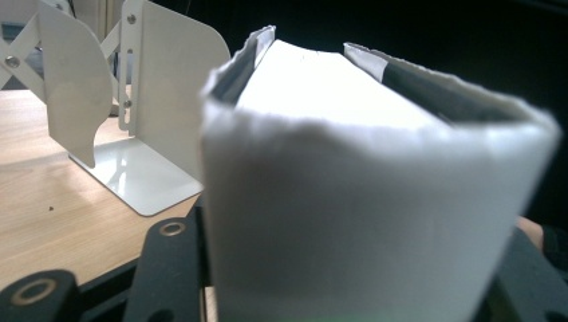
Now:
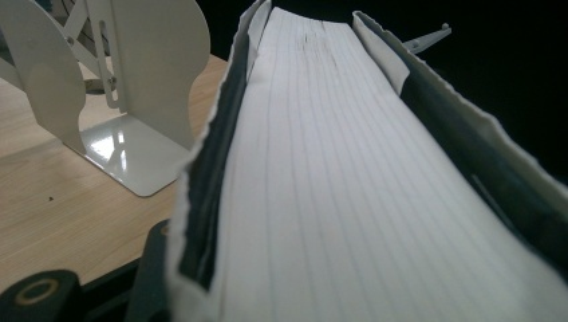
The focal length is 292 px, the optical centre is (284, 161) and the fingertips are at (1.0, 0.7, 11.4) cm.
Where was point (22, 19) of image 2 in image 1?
[63, 38]
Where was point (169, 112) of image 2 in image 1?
[178, 138]
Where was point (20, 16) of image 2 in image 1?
[63, 36]
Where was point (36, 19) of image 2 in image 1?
[77, 39]
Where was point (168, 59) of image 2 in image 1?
[186, 89]
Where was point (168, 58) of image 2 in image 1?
[186, 87]
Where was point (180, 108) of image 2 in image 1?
[189, 136]
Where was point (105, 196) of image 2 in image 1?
[106, 211]
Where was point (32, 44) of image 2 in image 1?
[64, 63]
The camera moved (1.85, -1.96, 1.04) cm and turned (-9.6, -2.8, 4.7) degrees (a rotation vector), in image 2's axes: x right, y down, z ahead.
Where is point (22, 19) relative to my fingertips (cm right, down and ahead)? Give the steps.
Match in image 1: (63, 38)
Lens distortion: small
Corrected for the turn = (63, 38) rotated by (9.6, 2.8, -4.7) degrees = (56, 1)
Disparity in x = 56 - 22 = 34 px
Pixels from centre = 56 - 284 = -228 px
Depth = (focal length * move right - pixels from centre * move ahead) / disparity = (292 * 1.85 - (-228) * 1.04) / 34 = (540.2 - (-237.12)) / 34 = 777.32 / 34 = 22.9 cm
Right of the camera ≈ -20.7 cm
Down from the camera ≈ -11.2 cm
From the fingertips = (right, down, depth) - fingertips = (-20.7, -11.2, 22.9) - (1.0, 0.7, 11.4) = (-21.7, -11.9, 11.5) cm
Between the fingers? no
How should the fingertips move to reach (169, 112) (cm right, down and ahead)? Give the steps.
Match in image 1: (178, 138)
Lens distortion: small
Corrected for the turn = (178, 138) rotated by (9.6, 2.8, -4.7) degrees = (188, 97)
Disparity in x = 188 - 169 = 19 px
Pixels from centre = 188 - 284 = -96 px
Depth = (focal length * move right - pixels from centre * move ahead) / disparity = (292 * 1.85 - (-96) * 1.04) / 19 = (540.2 - (-99.84)) / 19 = 640.04 / 19 = 33.7 cm
Right of the camera = (x - centre x) * depth / focal length = (169 - 284) * 33.7 / 292 = -13.3 cm
Down from the camera = (y - centre y) * depth / focal length = (112 - 161) * 33.7 / 292 = -5.7 cm
From the fingertips = (right, down, depth) - fingertips = (-13.3, -5.7, 33.7) - (1.0, 0.7, 11.4) = (-14.3, -6.4, 22.3) cm
Between the fingers? no
